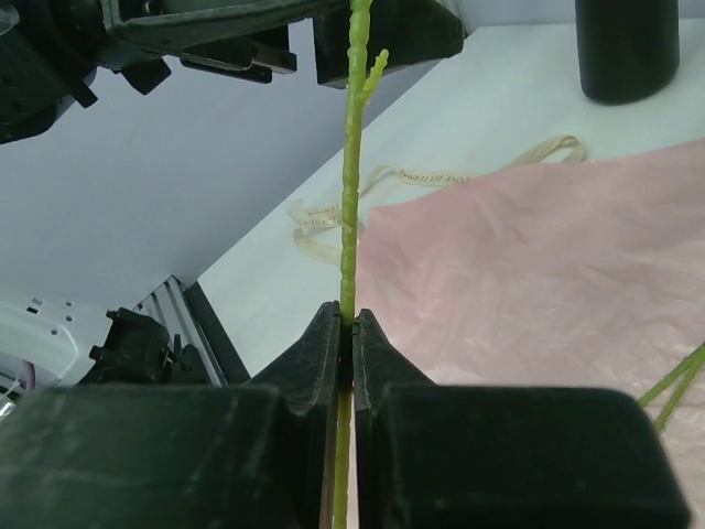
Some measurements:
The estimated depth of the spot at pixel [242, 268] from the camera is 67.2 centimeters.
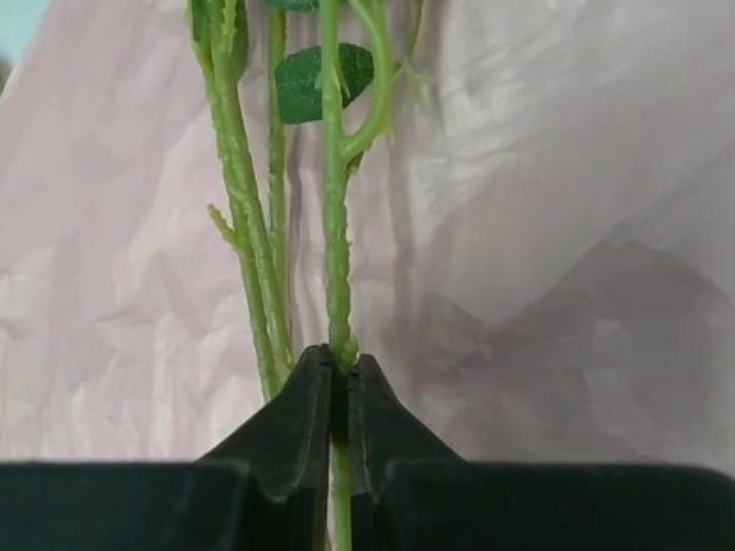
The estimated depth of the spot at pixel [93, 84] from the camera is 25.0 centimeters.
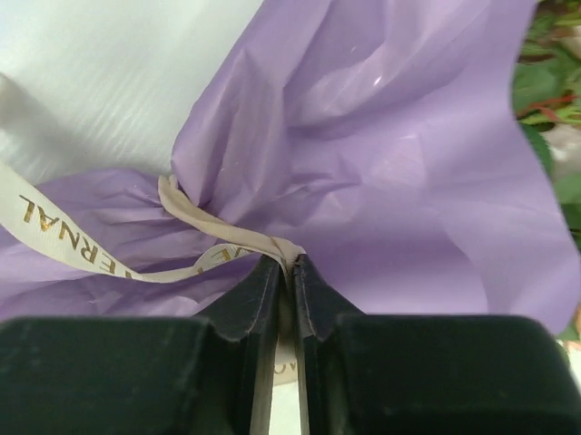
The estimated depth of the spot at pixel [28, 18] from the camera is 17.9 centimeters.
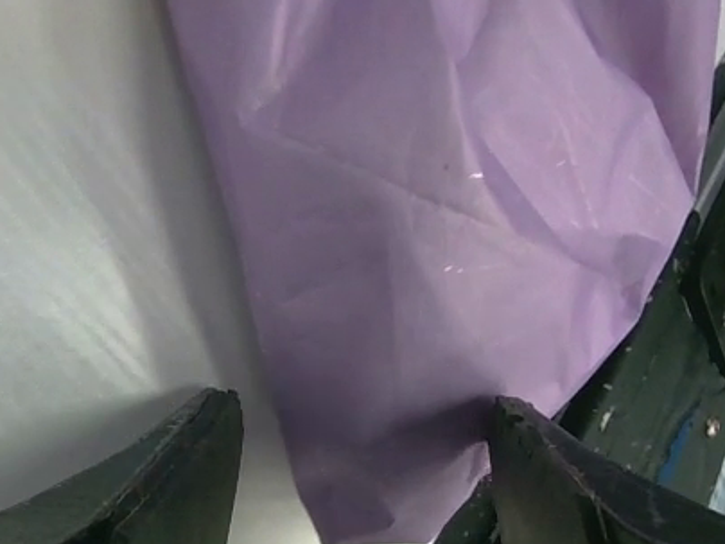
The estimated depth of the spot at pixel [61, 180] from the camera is 13.5 centimeters.
